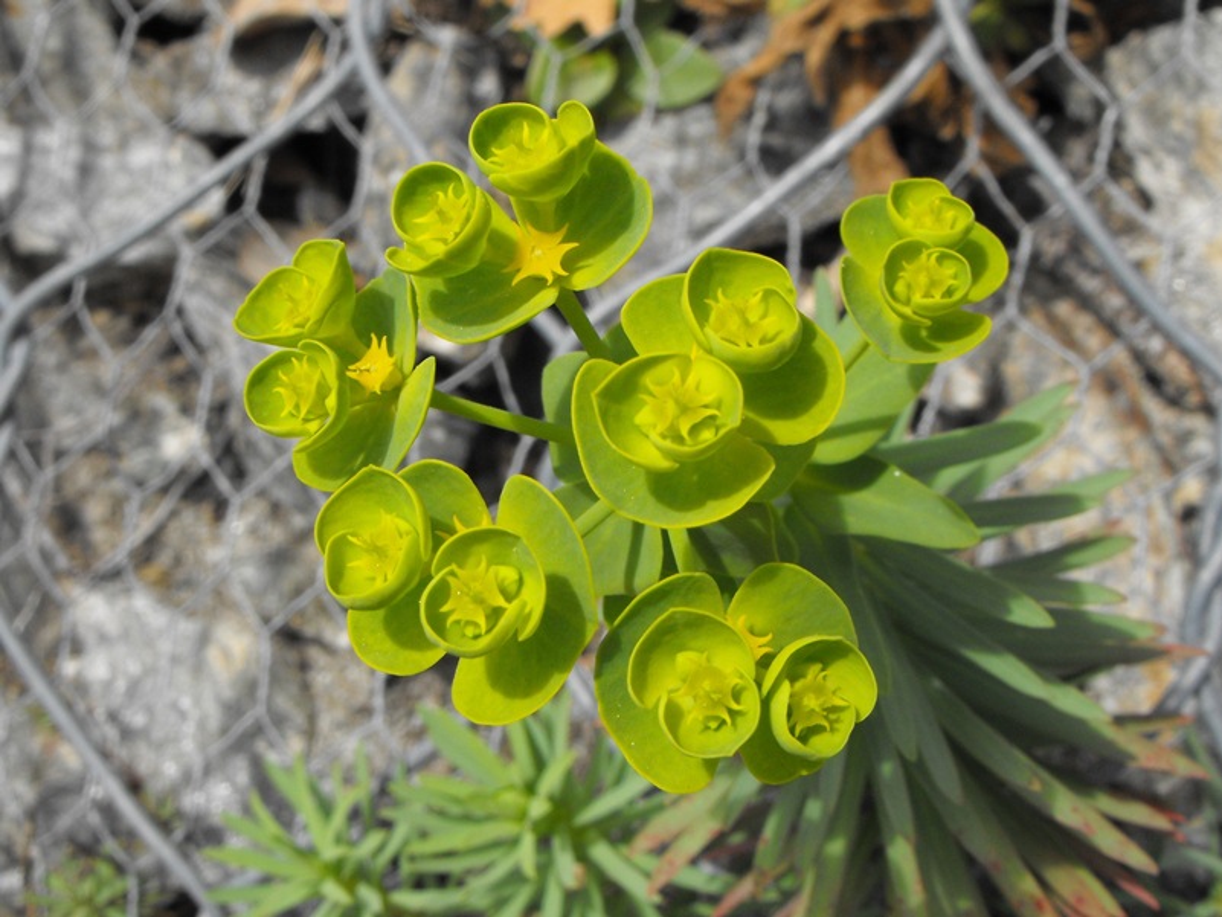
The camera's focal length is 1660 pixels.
The euphorbia plant at (708, 514) vs the narrow green leaf at (881, 505): is the first one nearer the camera? Write 1 for yes and 0 for no.
1

Find the depth of the point at (760, 756). Measure in centimetres.
15.0

Compute the depth of the point at (495, 278) in camera coordinates. Measure in centimetres.
15.7

